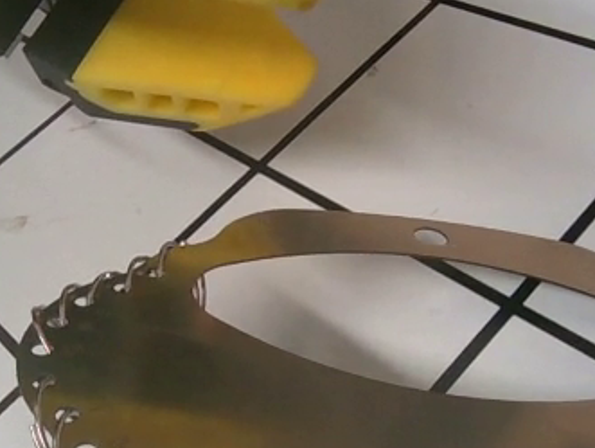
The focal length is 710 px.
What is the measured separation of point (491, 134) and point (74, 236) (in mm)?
144

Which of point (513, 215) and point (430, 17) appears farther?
point (430, 17)

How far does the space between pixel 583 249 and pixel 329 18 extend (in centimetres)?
14.5

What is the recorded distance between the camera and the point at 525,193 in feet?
0.705

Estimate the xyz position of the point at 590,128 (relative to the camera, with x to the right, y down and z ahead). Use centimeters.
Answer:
(8.9, -2.8, 22.5)

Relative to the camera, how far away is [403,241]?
21.0 centimetres

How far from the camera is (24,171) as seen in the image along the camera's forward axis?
0.278 metres

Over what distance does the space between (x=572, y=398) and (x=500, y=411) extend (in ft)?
0.076

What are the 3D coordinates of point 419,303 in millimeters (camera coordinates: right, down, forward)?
(34, 22, 199)

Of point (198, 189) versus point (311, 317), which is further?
point (198, 189)

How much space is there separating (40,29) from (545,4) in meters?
0.175

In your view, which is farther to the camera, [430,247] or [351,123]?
[351,123]

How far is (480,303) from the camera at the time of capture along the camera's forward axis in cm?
19.4

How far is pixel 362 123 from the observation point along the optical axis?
0.821 ft

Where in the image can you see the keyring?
[441,411]

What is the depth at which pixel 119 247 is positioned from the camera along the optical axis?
0.240m

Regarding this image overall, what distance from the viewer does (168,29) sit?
0.645ft

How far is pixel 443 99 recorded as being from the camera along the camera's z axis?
9.79 inches
